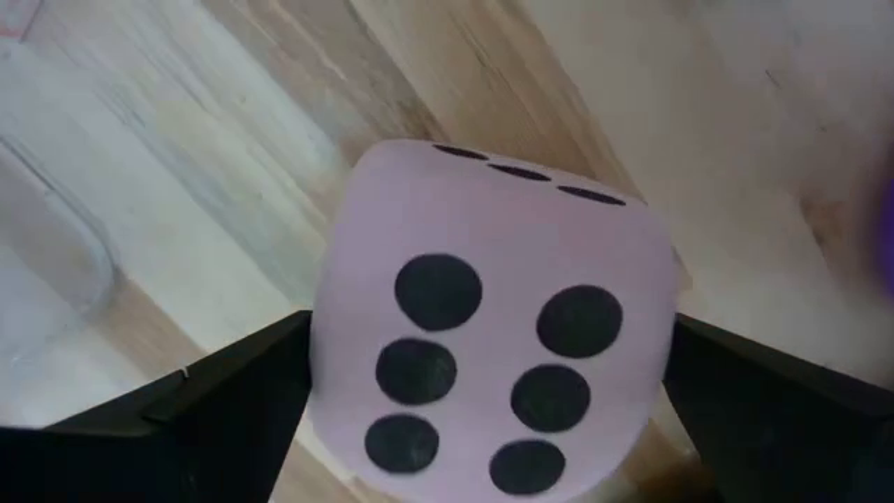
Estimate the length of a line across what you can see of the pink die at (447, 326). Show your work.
Physical size ~ 7.3 cm
Endpoints: (315, 297), (663, 374)
Size in the image = sqrt((663 - 315)**2 + (374 - 297)**2) = 356 px
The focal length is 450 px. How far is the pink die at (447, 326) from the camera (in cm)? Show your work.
Distance from the camera = focal length * physical size / size in the image = 450 * 7.3 / 356 = 9.2 cm
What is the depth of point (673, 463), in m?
0.20
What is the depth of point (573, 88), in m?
0.15
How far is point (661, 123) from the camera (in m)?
0.15
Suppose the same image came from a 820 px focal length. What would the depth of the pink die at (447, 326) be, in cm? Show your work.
Distance from the camera = focal length * physical size / size in the image = 820 * 7.3 / 356 = 16.8 cm
